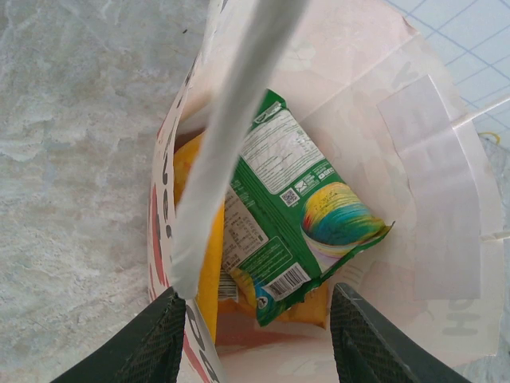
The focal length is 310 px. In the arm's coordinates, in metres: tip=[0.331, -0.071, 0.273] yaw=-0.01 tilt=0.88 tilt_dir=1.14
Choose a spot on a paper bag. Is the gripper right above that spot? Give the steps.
Paper bag: at (358, 77)
Where the gripper would land: (143, 294)
Offset right in the picture ≈ 0.108 m
Offset up in the picture ≈ 0.149 m
Picture right, in the arm's axes = (cos(yaw), sin(yaw)) = (cos(-0.01), sin(-0.01)) = (1.000, -0.010)
Picture up, in the arm's axes = (-sin(yaw), cos(yaw)) = (0.010, 1.000)
Move = offset right · picture right + offset up · picture up = 0.108 · (1.000, -0.010) + 0.149 · (0.010, 1.000) = (0.109, 0.148) m
Goal = tip + move = (0.331, -0.071) + (0.109, 0.148) = (0.440, 0.077) m
Length of the move = √(0.109² + 0.148²) = 0.184 m
Lined up (within 0.02 m)? 0.184 ≥ 0.02, so no
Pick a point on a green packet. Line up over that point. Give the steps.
Green packet: at (296, 223)
Where the gripper would land: (143, 294)
Offset right in the picture ≈ 0.088 m
Offset up in the picture ≈ 0.053 m
Picture right, in the arm's axes = (cos(yaw), sin(yaw)) = (cos(-0.01), sin(-0.01)) = (1.000, -0.010)
Picture up, in the arm's axes = (-sin(yaw), cos(yaw)) = (0.010, 1.000)
Move = offset right · picture right + offset up · picture up = 0.088 · (1.000, -0.010) + 0.053 · (0.010, 1.000) = (0.089, 0.052) m
Goal = tip + move = (0.331, -0.071) + (0.089, 0.052) = (0.420, -0.019) m
Length of the move = √(0.089² + 0.052²) = 0.103 m
Lined up before the move (within 0.02 m)? 0.103 ≥ 0.02, so no
